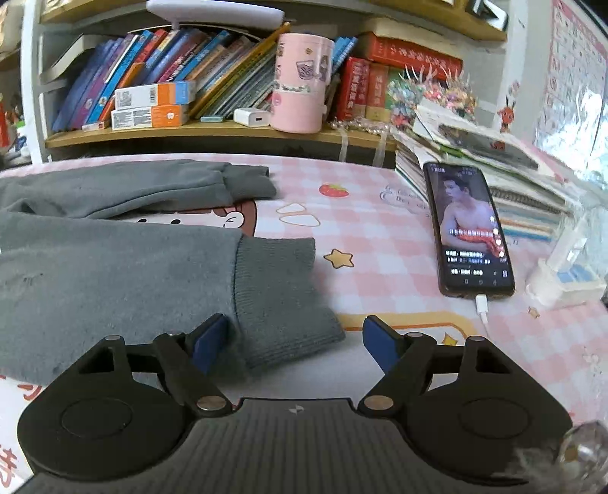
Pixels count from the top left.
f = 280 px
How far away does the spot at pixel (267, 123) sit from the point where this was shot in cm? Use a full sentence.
The spot at pixel (267, 123) has a depth from the camera of 43.6 centimetres.
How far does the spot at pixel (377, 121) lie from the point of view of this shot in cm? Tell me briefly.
The spot at pixel (377, 121) sits 47.3 centimetres from the camera.
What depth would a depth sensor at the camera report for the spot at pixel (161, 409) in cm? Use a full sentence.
Seen from the camera, the spot at pixel (161, 409) lies at a depth of 5.0 centimetres.
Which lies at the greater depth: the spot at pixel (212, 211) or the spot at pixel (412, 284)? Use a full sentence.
Between the spot at pixel (212, 211) and the spot at pixel (412, 284), the one lying at greater depth is the spot at pixel (212, 211).
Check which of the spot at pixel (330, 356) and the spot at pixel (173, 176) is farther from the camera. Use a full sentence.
As for the spot at pixel (330, 356) and the spot at pixel (173, 176), the farther away is the spot at pixel (173, 176).
